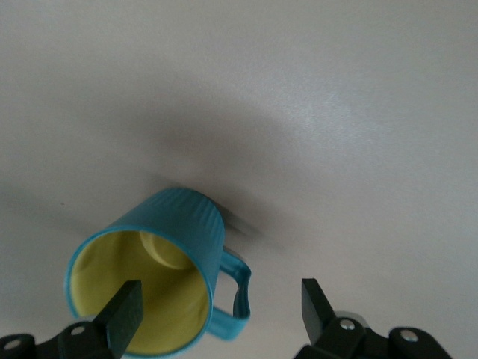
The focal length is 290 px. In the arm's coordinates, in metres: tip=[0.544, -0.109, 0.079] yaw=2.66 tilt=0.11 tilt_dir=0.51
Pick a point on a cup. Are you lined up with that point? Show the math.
Cup: pixel (180, 224)
Where the gripper would land: (223, 280)
Offset right in the picture: about -0.025 m
Offset up in the picture: about 0.032 m
Picture right, in the arm's axes = (cos(yaw), sin(yaw)) = (cos(2.66), sin(2.66)) = (-0.886, 0.463)
Picture up, in the arm's axes = (-sin(yaw), cos(yaw)) = (-0.463, -0.886)
Move = offset right * picture right + offset up * picture up = -0.025 * (-0.886, 0.463) + 0.032 * (-0.463, -0.886) = (0.007, -0.040) m
Goal = tip + move = (0.544, -0.109) + (0.007, -0.040) = (0.551, -0.149) m
Length of the move = sqrt(0.007^2 + (-0.040)^2) = 0.041 m
Lined up (within 0.02 m)? 0.041 >= 0.02, so no
